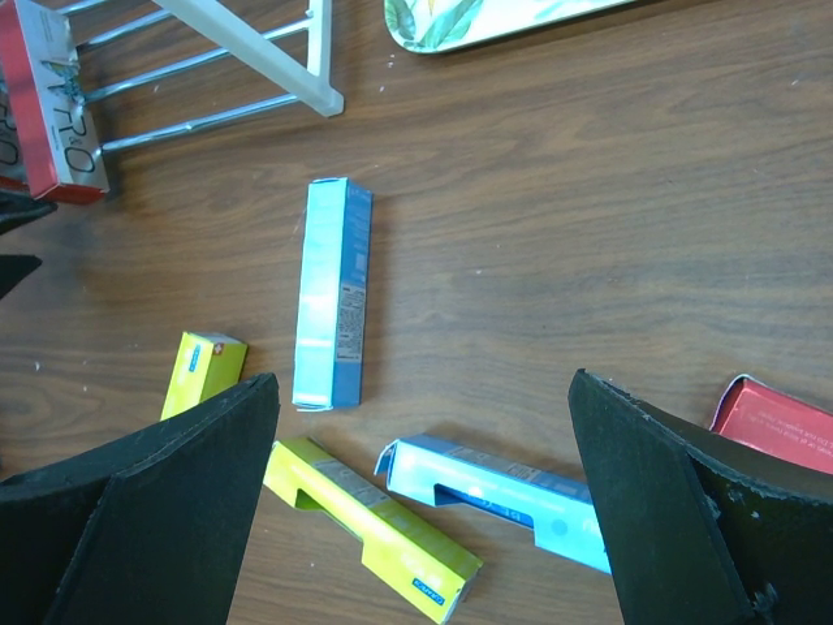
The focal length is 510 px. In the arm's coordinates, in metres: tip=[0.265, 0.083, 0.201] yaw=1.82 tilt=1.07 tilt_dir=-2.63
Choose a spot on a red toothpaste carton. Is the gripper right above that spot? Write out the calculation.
Red toothpaste carton: pixel (764, 419)
Where the gripper would land: (555, 386)
Gap right in the picture ~ 0.104 m
Gap up in the picture ~ -0.016 m
Picture right, in the arm's axes = (cos(yaw), sin(yaw)) = (cos(1.82), sin(1.82)) = (-0.247, 0.969)
Picture up, in the arm's axes = (-sin(yaw), cos(yaw)) = (-0.969, -0.247)
Move = gap right * picture right + gap up * picture up = 0.104 * (-0.247, 0.969) + (-0.016) * (-0.969, -0.247) = (-0.010, 0.105) m
Goal = tip + move = (0.265, 0.083) + (-0.010, 0.105) = (0.255, 0.188) m
Length of the move = sqrt((-0.010)**2 + 0.105**2) = 0.105 m
Lined up (within 0.02 m)? 0.105 >= 0.02, so no
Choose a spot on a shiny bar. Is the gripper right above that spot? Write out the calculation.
Shiny bar: pixel (189, 126)
Where the gripper would land: (555, 386)
Gap right in the picture ~ -0.311 m
Gap up in the picture ~ 0.233 m
Picture right, in the arm's axes = (cos(yaw), sin(yaw)) = (cos(1.82), sin(1.82)) = (-0.247, 0.969)
Picture up, in the arm's axes = (-sin(yaw), cos(yaw)) = (-0.969, -0.247)
Move = gap right * picture right + gap up * picture up = -0.311 * (-0.247, 0.969) + 0.233 * (-0.969, -0.247) = (-0.149, -0.359) m
Goal = tip + move = (0.265, 0.083) + (-0.149, -0.359) = (0.116, -0.276) m
Length of the move = sqrt((-0.149)**2 + (-0.359)**2) = 0.389 m
Lined up (within 0.02 m)? 0.389 >= 0.02, so no
